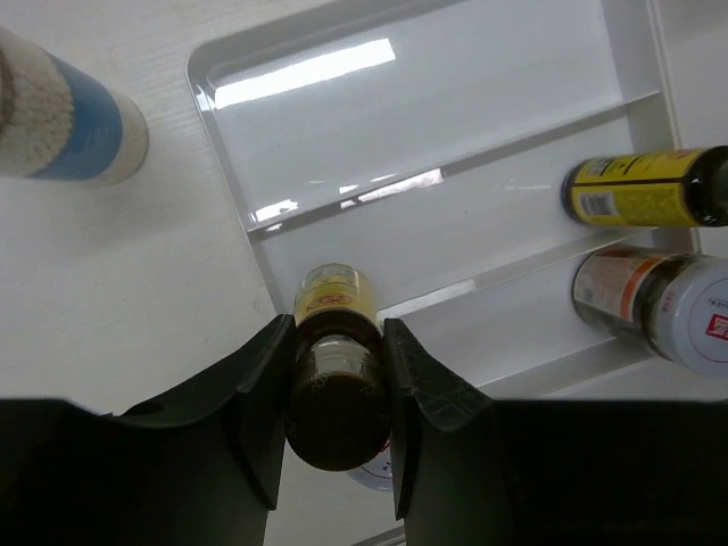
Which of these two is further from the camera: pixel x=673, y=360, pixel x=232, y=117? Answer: Pixel x=232, y=117 is the farther one.
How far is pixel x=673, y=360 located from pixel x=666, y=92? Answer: They're about 187mm apart.
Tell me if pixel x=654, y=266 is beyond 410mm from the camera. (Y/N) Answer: N.
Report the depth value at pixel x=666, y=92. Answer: 300mm from the camera.
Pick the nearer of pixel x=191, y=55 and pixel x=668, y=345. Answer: pixel x=668, y=345
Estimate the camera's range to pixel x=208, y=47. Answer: About 270mm.
